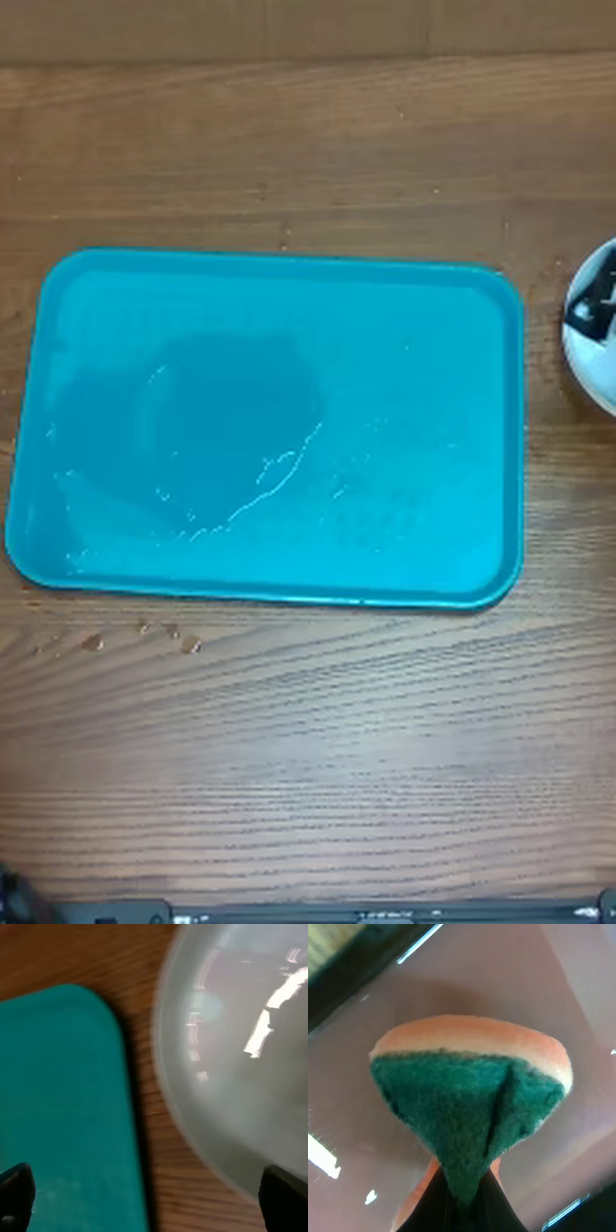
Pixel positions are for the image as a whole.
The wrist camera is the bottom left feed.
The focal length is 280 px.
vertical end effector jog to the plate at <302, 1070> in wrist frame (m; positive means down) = -0.015
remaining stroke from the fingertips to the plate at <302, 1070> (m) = 0.059
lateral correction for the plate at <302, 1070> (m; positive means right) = +0.080
